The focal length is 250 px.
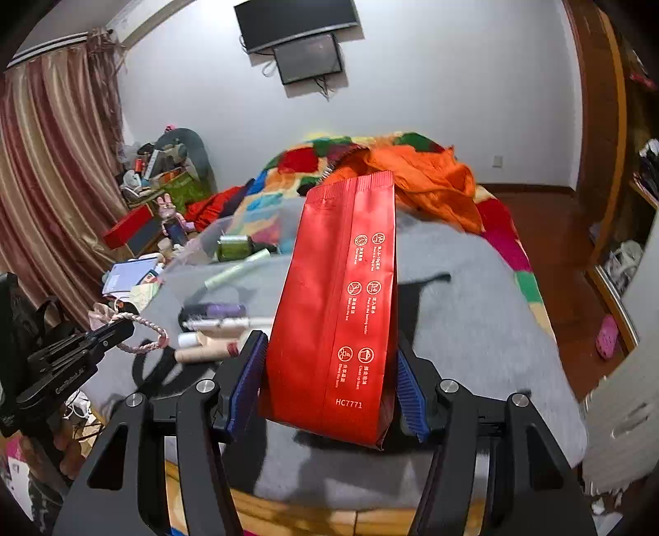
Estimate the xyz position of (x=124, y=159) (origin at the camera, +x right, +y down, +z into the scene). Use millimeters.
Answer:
(-1675, -959, 1479)

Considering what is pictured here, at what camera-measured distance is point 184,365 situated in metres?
0.235

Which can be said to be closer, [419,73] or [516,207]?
[419,73]

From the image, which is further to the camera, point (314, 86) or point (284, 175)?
point (314, 86)

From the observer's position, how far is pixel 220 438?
2.41 inches

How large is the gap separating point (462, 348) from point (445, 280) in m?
0.081

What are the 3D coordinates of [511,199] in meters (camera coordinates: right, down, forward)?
(1.446, -0.573, 1.510)

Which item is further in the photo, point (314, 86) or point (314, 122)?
point (314, 122)

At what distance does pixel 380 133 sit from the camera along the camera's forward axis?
1.520 m

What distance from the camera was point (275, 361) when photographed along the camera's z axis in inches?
4.19

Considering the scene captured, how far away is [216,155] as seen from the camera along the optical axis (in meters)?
1.723

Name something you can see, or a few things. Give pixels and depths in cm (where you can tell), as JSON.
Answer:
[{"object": "bracelet", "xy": [144, 335]}, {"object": "tall red pouch", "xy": [342, 297], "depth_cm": 10.5}]

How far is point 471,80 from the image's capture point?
110.5cm

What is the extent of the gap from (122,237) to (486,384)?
1381 millimetres

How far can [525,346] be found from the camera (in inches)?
6.51

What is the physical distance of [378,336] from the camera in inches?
3.62

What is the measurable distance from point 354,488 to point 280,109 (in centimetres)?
188.0
